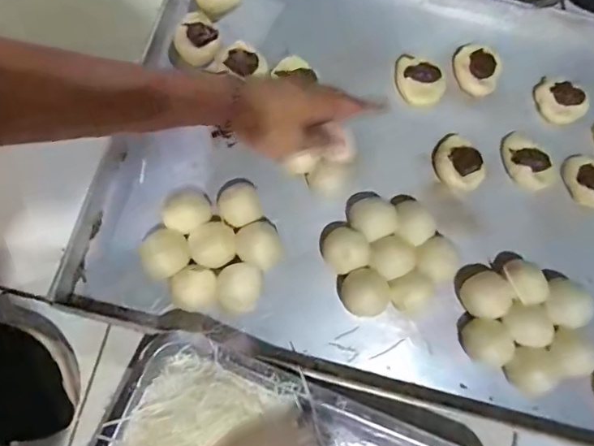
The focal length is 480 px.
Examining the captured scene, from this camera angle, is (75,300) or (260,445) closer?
(260,445)

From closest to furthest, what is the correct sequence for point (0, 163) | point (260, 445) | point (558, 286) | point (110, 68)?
point (110, 68) < point (260, 445) < point (558, 286) < point (0, 163)

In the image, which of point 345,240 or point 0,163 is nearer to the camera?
point 345,240

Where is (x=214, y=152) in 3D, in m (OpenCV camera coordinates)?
(-0.088, -0.076, 0.517)

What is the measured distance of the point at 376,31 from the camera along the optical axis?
1.922ft

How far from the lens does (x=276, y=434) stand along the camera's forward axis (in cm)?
42.8

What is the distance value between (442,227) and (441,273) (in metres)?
0.051

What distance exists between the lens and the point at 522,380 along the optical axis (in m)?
0.455

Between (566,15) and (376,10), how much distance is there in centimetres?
20.7

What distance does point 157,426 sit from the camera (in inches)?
16.35

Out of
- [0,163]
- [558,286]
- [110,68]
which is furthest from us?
[0,163]

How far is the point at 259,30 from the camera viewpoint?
1.875 ft

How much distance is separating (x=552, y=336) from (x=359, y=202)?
22.0 centimetres

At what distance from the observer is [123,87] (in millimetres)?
345

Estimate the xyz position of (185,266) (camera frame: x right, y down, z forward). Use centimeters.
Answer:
(-10.7, 4.2, 46.6)

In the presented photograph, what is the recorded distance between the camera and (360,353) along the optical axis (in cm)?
47.2

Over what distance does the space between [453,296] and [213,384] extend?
24.2 centimetres

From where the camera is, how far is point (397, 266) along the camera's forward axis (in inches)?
18.49

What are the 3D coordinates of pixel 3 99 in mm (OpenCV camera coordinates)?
(-192, -81, 314)

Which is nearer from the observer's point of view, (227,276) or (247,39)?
(227,276)

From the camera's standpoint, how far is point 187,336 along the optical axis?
1.410 feet

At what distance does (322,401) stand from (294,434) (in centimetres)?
4.3

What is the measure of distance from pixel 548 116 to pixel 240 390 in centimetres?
42.1
